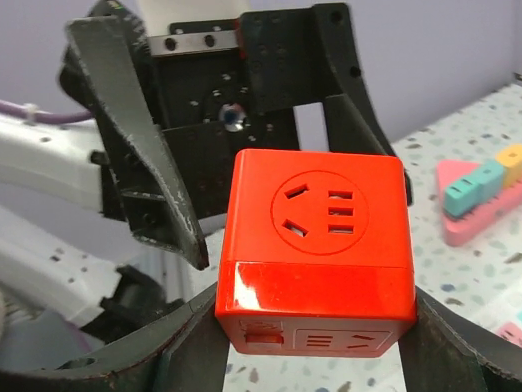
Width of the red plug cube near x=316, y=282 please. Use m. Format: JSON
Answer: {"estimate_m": 0.057}
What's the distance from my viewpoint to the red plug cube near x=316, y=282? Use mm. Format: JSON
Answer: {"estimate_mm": 114}
